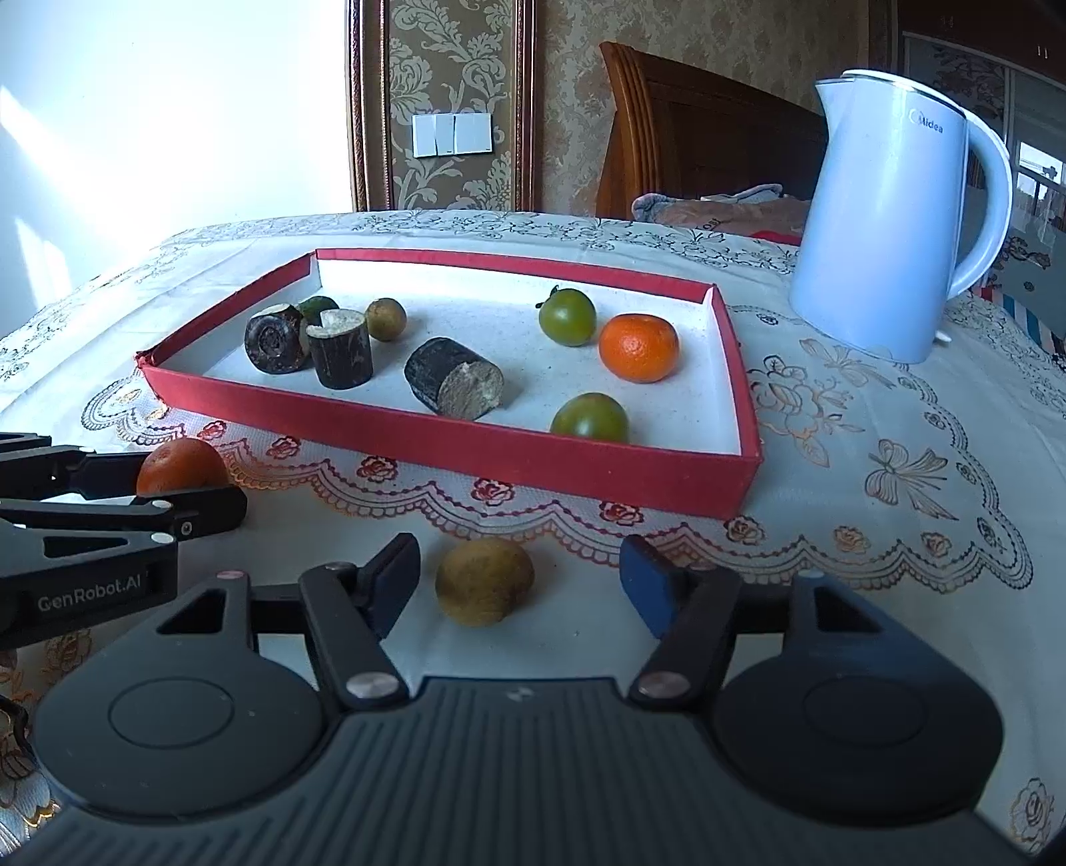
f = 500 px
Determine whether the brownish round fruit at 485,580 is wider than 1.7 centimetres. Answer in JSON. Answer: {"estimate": true}
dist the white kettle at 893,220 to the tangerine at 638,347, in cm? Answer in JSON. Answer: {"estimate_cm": 25.4}
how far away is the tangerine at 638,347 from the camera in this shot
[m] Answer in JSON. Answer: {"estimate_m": 0.251}
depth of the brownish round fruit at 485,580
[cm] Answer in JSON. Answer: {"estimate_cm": 14.2}
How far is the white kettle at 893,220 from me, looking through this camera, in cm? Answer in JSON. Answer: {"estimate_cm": 27.7}
